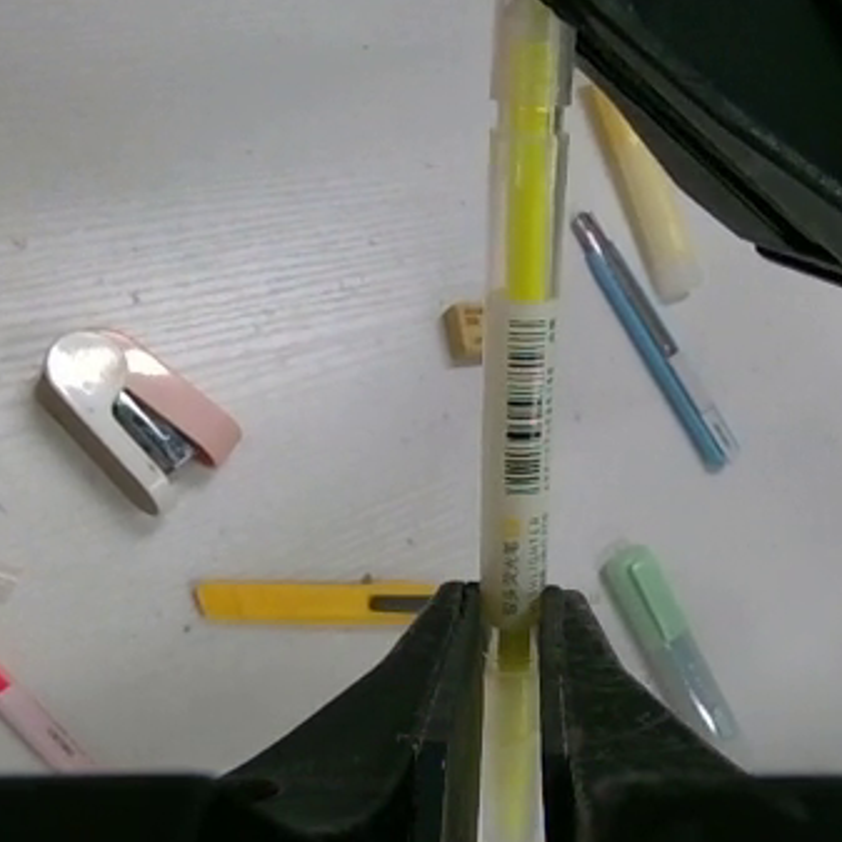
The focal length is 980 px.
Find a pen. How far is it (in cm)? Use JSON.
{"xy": [695, 411], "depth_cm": 48.9}
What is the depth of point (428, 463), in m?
0.411
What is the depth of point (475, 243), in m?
0.443
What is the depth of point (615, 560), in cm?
44.9
